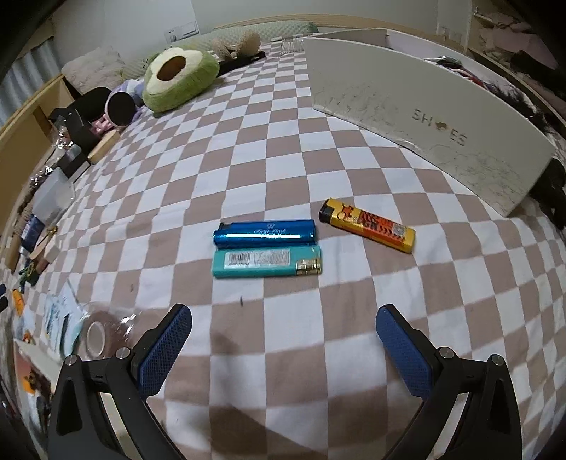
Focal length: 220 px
> Width across the blue lighter at pixel (262, 234), please. Give it in millimetres. Answer in JSON.
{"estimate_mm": 21}
> Length of the teal lighter at pixel (289, 261) (millimetres)? Answer in JSON.
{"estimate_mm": 80}
> The length of the blue lighter at pixel (262, 234) is what (millimetres)? Answer in JSON.
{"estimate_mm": 80}
> How wide must the gripper open to fit around the teal lighter at pixel (289, 261) (millimetres)? Answer in JSON.
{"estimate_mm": 21}
